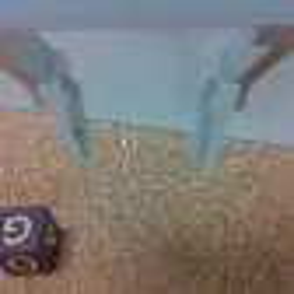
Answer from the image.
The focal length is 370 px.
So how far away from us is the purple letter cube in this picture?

Roughly 24.0 centimeters.

